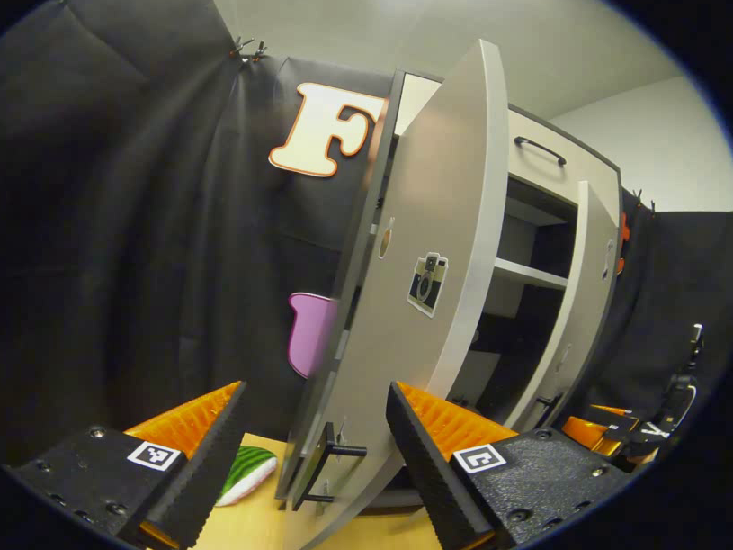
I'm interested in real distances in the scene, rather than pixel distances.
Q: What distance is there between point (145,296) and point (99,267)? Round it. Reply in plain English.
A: Best guess: 17 centimeters.
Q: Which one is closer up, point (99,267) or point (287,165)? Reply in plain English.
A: Point (99,267), it seems.
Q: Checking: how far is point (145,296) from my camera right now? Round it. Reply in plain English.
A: 47 centimeters from the camera.
